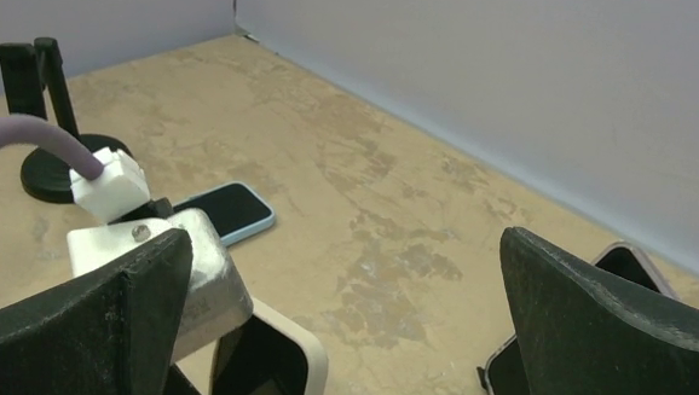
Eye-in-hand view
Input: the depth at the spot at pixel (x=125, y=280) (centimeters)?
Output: about 11 cm
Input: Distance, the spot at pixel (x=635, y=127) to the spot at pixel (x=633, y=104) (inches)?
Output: about 1 in
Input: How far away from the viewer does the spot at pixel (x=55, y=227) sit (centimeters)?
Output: about 51 cm
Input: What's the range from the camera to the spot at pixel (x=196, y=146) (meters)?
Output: about 0.63 m
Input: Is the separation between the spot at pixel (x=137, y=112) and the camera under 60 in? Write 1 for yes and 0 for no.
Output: 1
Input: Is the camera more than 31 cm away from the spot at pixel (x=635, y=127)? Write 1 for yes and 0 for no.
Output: 1
